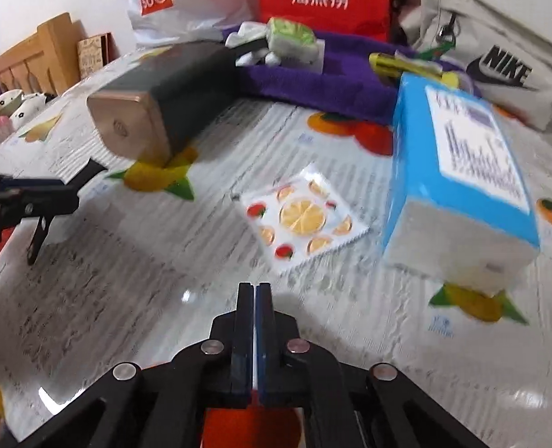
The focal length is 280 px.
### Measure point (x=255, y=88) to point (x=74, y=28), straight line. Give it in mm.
approx 895 millimeters

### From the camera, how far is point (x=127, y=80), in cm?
It's 18.0 centimeters away.

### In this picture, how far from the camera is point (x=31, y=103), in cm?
75.5 centimeters or so.

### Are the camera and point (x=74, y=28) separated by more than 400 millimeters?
Yes.

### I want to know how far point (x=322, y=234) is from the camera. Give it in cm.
Close to 16.4 centimeters.

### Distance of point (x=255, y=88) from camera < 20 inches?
Yes.

